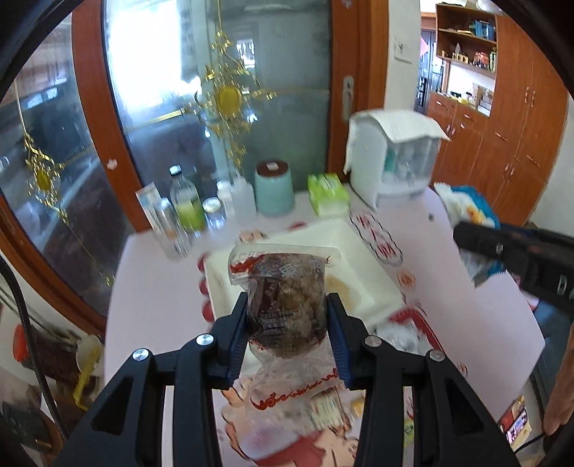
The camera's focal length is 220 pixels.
Find the green tissue box. Give the pixel, then the depth in centimeters. -> (328, 192), 59.7 centimetres
Give the pixel coordinates of the white appliance. -> (395, 155)
Give the pixel coordinates of a teal canister. -> (274, 187)
